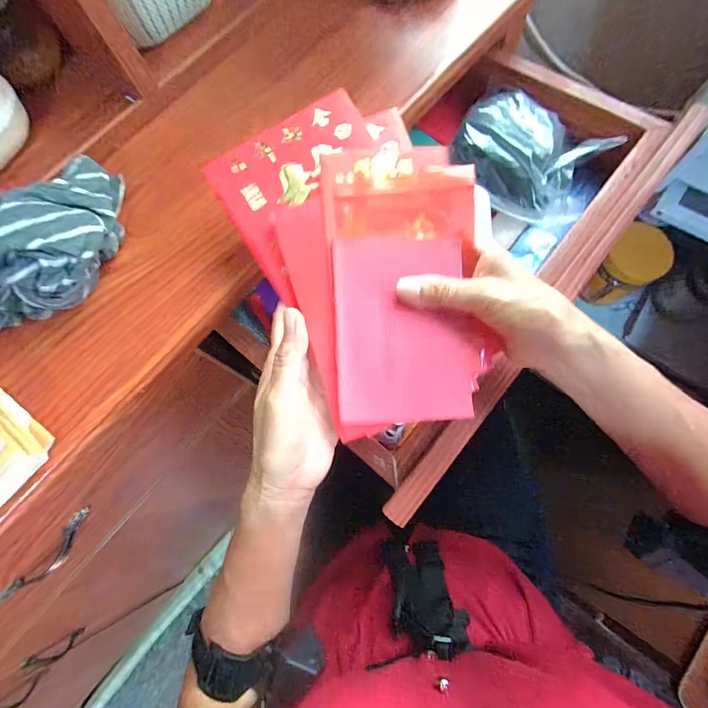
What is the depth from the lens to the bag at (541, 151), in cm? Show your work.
Edge pixels: (449, 152), (627, 138)
True span parallel to the image plane: about 19.6 cm
Apparent span = sqrt((627 - 449)^2 + (152 - 138)^2) = 179 px
Focal length: about 360 px
Distance from the camera = focal length * true span / apparent span = 360 * 19.6 / 179 = 39.4 cm
